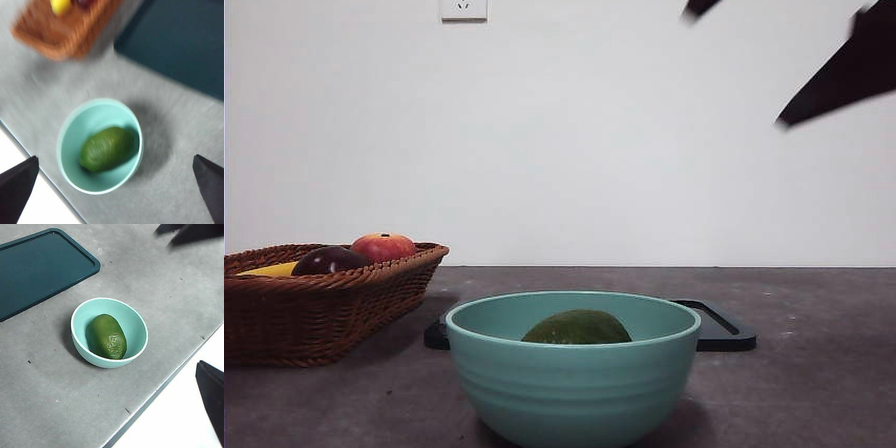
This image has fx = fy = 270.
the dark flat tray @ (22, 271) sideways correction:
left 14 cm
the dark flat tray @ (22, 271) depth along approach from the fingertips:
41 cm
